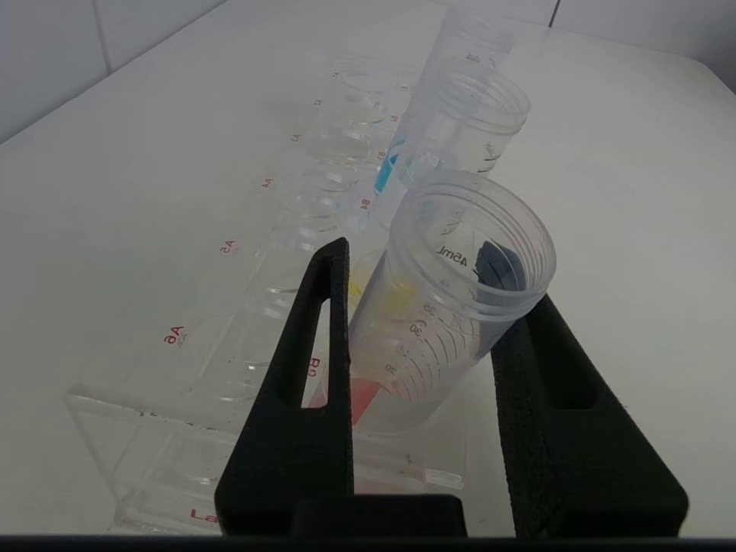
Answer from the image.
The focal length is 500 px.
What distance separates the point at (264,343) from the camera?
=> About 22.0 cm from the camera.
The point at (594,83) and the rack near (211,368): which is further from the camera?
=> The point at (594,83), it's more distant.
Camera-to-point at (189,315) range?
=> It's roughly 22.6 cm from the lens.
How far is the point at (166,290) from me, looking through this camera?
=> About 23.5 cm.
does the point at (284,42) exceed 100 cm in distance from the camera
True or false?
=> false
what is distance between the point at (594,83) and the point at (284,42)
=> That's roughly 33.3 cm.
